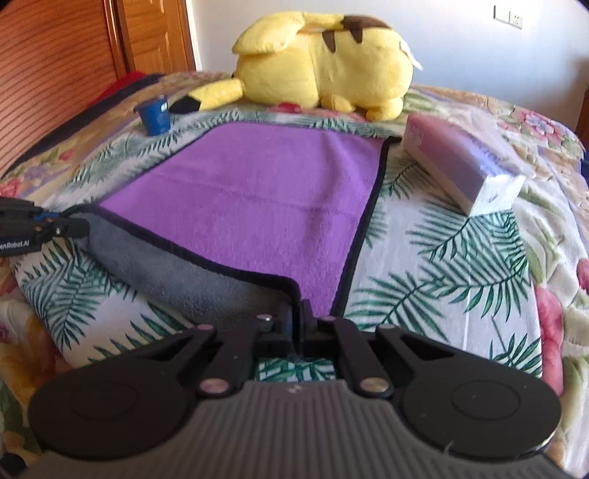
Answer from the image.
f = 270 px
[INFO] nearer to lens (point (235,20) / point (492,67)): Point (492,67).
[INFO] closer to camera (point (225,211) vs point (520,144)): Point (225,211).
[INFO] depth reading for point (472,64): 922mm.
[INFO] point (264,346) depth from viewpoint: 87mm.
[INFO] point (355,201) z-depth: 247mm.
